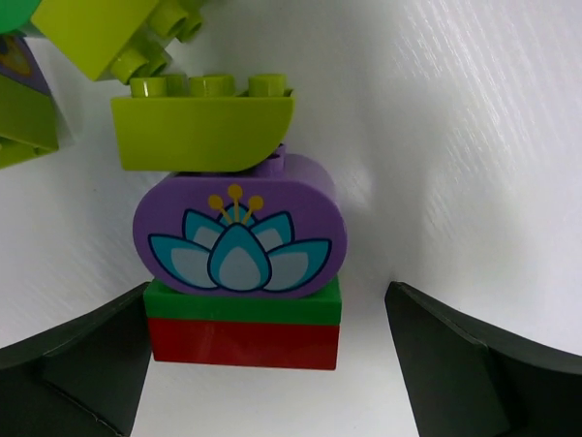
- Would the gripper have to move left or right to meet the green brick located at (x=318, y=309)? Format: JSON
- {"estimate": "right"}
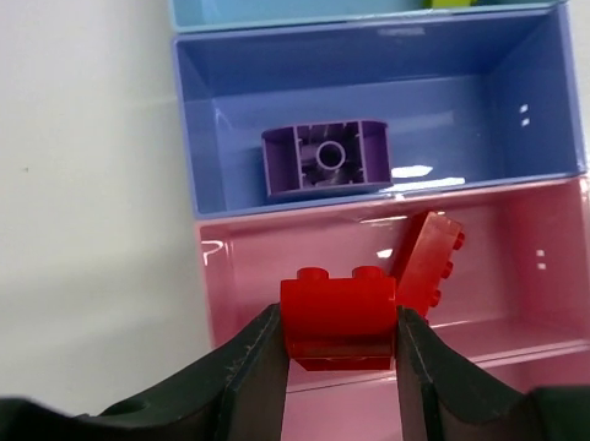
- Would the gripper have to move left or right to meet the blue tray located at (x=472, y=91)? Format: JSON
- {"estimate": "right"}
